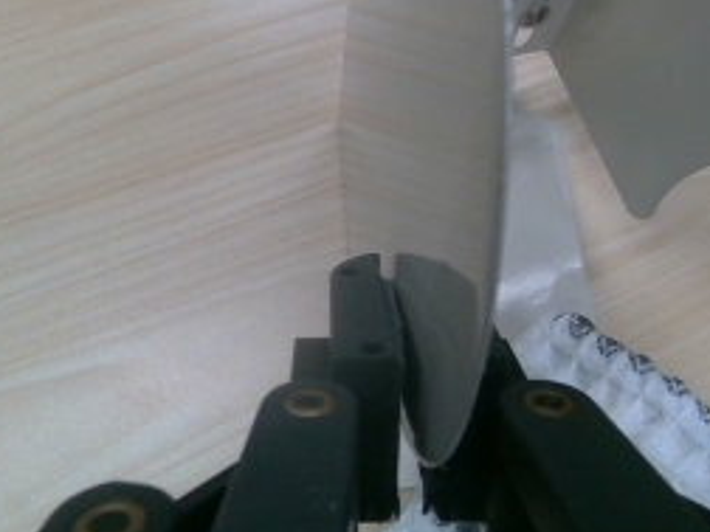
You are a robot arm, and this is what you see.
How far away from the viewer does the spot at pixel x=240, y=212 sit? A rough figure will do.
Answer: 22 cm
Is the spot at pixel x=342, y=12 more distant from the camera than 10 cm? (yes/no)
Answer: yes
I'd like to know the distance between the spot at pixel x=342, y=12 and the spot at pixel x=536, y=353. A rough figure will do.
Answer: 16 cm
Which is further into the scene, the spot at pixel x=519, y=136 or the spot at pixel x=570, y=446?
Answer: the spot at pixel x=519, y=136
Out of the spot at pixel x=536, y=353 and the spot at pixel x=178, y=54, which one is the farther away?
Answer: the spot at pixel x=178, y=54
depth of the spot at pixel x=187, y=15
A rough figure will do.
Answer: 25 cm
